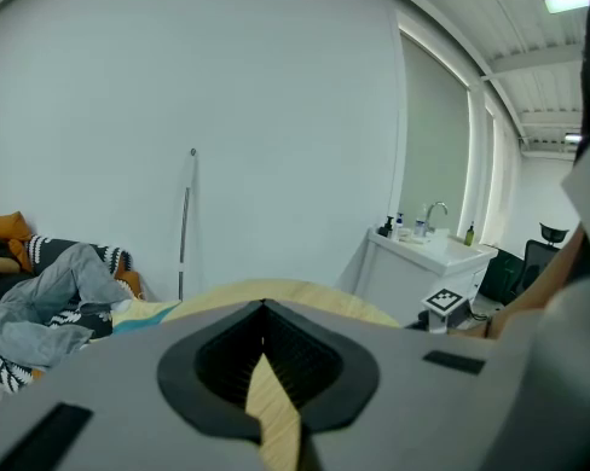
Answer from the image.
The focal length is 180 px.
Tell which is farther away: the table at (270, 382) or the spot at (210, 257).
the spot at (210, 257)
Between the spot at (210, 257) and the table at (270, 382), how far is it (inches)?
27.3in
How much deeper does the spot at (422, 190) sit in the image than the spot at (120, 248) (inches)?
25.6in
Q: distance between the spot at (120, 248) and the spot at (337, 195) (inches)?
45.9in
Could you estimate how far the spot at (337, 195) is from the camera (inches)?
38.1in
